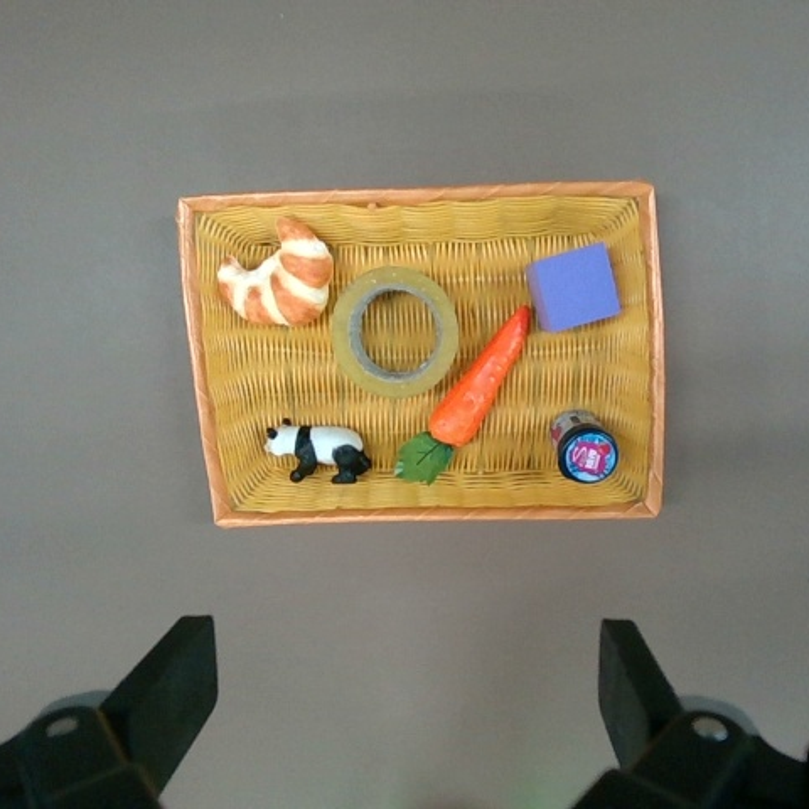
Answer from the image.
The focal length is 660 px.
(1) Under 300 millimetres from my fingertips to the tape at pixel (x=346, y=331)?
Solution: nope
